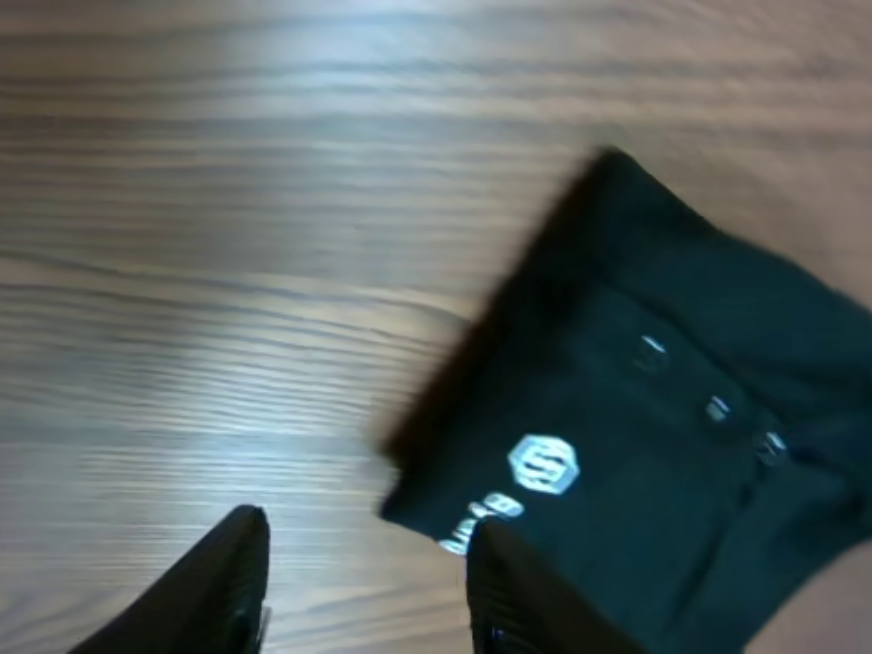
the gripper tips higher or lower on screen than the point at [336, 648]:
Higher.
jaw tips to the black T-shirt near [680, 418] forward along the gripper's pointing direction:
5.0 in.
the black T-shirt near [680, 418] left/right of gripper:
Right.
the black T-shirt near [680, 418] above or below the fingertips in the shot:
Above.
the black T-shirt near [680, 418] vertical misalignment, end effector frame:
Down 2.6 in.
